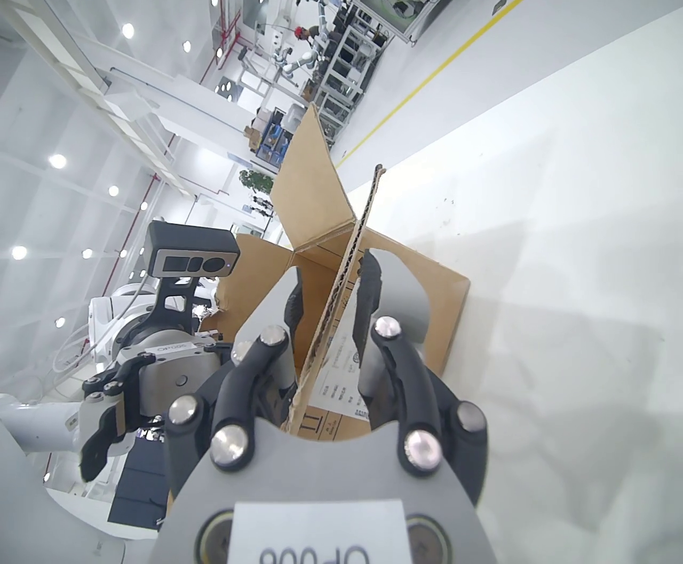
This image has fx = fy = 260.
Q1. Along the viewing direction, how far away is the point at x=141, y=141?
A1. It's about 597.1 cm away.

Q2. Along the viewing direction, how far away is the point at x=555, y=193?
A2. It's about 23.6 cm away.

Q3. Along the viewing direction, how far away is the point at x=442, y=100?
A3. It's about 178.8 cm away.

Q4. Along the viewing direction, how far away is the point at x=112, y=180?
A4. It's about 607.7 cm away.

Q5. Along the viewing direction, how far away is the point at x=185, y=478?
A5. It's about 5.6 cm away.

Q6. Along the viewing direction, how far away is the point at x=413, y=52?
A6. It's about 273.2 cm away.

